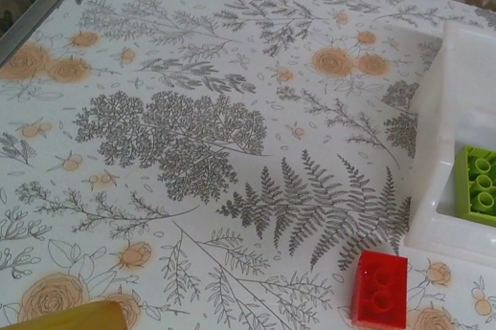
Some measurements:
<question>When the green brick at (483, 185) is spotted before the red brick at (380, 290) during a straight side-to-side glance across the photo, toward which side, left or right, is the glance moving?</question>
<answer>left</answer>
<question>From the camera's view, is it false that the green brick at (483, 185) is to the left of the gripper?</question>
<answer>yes</answer>
